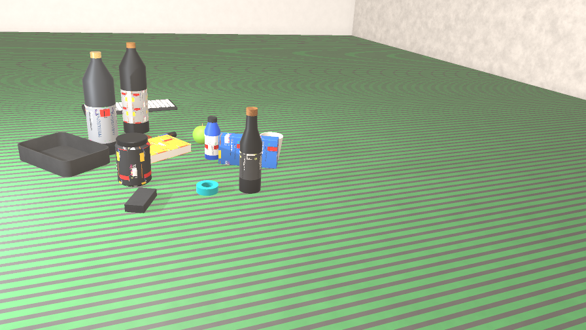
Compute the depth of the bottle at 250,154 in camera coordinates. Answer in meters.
1.23 meters
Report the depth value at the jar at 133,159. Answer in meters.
1.24 meters
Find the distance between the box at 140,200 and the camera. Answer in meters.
1.16 meters
